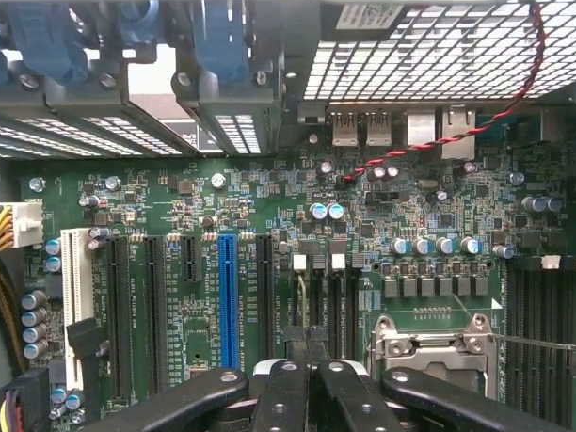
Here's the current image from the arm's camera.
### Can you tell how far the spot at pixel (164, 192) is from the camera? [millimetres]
208 mm

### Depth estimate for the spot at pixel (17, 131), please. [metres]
0.128 m

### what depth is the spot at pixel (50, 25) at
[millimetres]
83 mm

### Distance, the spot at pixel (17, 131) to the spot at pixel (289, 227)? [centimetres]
13.2 cm

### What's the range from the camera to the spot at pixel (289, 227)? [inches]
8.3 in

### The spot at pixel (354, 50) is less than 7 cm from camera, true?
no

